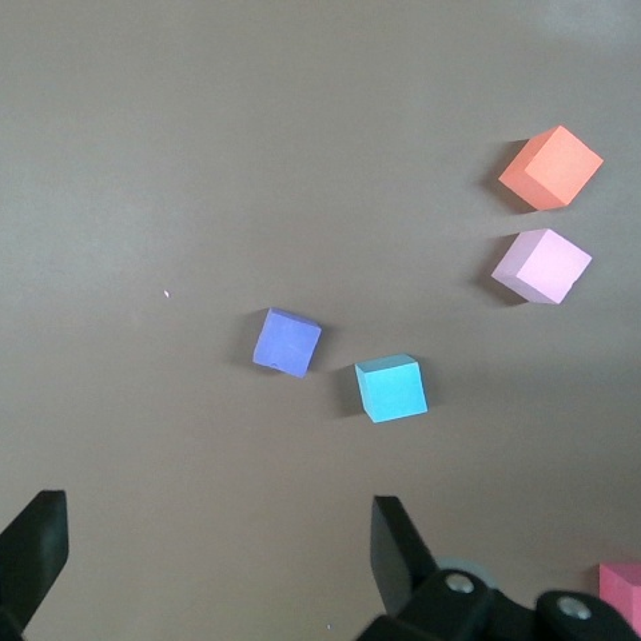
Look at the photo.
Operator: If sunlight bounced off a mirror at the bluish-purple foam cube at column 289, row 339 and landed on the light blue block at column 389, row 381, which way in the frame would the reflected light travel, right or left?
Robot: right
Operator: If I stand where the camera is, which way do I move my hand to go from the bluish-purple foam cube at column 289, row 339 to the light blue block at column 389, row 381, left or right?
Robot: right
